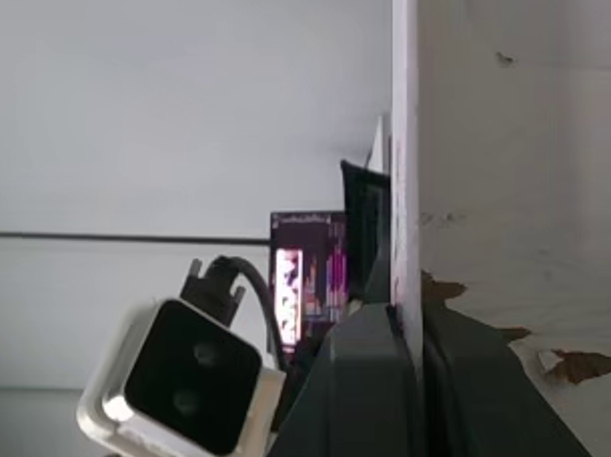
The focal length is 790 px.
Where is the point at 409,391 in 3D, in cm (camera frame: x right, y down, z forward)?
(0.9, 1.5, 7.1)

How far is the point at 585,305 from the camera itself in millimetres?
136

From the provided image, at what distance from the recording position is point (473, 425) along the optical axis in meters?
0.07

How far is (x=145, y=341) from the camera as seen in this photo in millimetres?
243

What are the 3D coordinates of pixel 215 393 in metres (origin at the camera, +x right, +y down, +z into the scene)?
(-0.028, 0.051, 0.243)

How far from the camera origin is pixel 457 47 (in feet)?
0.53

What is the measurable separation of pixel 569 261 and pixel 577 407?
2.7cm

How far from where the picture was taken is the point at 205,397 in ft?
0.79

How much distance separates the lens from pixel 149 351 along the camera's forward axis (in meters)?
0.24

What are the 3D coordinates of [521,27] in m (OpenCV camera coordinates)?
(0.045, -0.042, 0.164)

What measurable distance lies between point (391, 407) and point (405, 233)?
1.08 inches

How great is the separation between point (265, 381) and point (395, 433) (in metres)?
0.19

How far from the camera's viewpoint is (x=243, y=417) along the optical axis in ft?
0.80

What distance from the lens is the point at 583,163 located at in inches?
5.91

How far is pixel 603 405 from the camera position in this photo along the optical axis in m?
0.13
